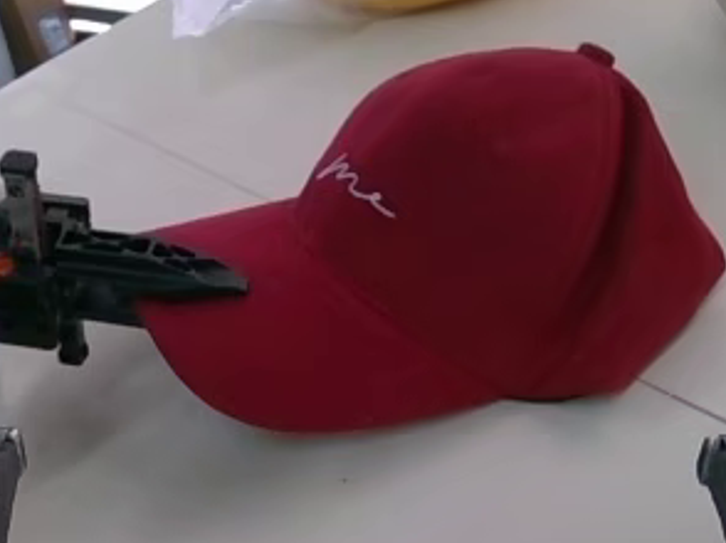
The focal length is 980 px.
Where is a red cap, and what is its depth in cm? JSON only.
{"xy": [490, 240], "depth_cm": 37.1}
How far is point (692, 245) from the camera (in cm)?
38.1
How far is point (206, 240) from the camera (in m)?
0.423
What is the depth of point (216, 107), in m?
0.625
